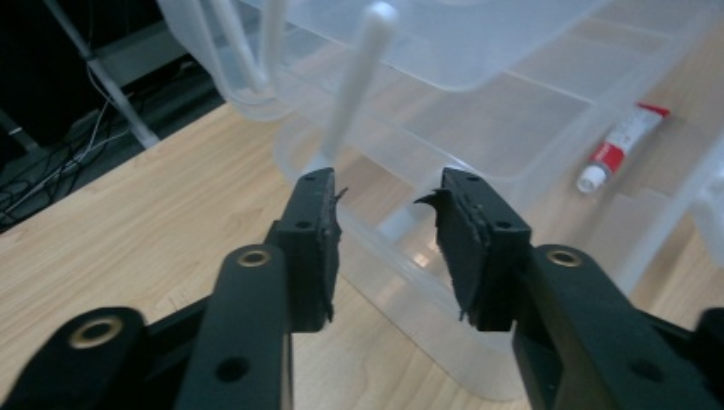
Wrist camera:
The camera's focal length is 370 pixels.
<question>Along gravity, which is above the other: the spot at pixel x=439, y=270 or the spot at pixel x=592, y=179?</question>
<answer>spot at pixel x=592, y=179</answer>
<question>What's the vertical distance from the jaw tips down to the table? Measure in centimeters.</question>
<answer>14.2</answer>
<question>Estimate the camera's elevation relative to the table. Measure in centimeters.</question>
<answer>23.2</answer>
